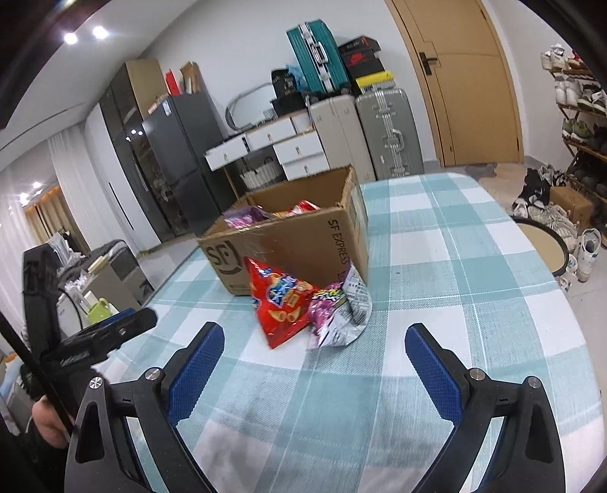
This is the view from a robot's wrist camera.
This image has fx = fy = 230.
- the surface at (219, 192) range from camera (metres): 1.98
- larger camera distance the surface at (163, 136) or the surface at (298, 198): surface at (163, 136)
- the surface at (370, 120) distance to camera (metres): 1.27
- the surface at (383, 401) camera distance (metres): 0.15
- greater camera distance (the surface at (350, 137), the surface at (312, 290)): surface at (350, 137)
